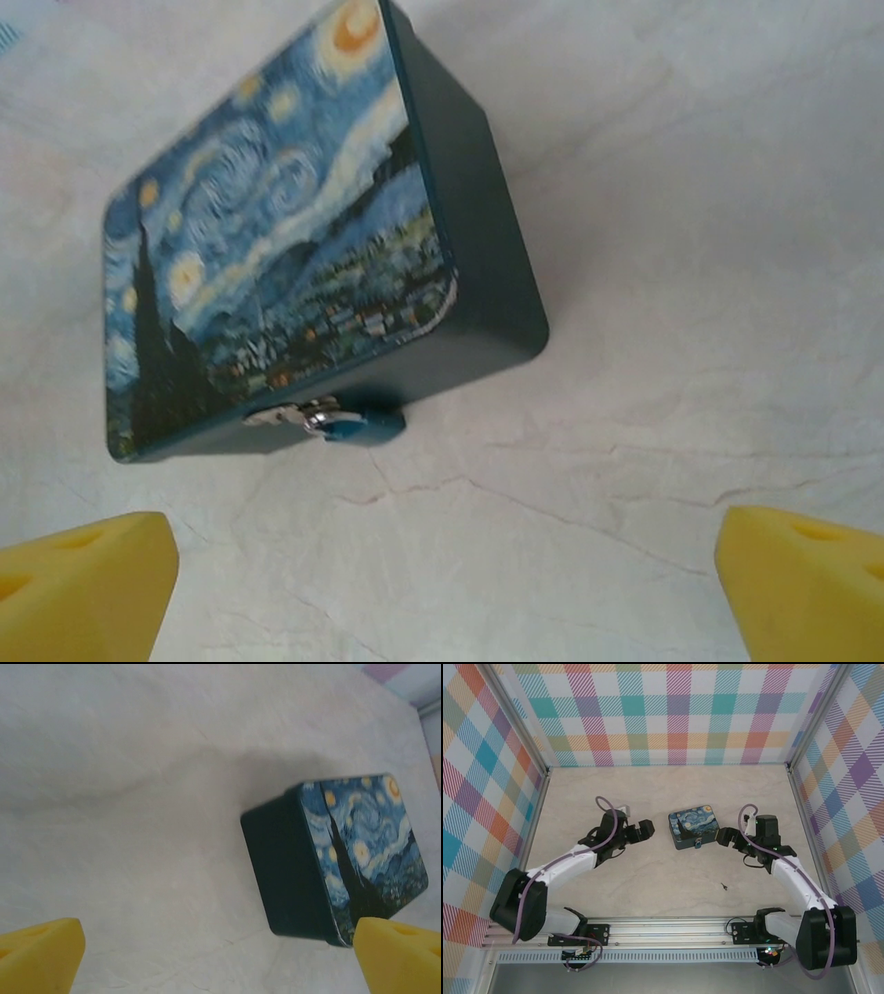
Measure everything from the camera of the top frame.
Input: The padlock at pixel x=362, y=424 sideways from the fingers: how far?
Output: 3.1 centimetres to the left
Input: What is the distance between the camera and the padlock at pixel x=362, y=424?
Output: 21.4 centimetres
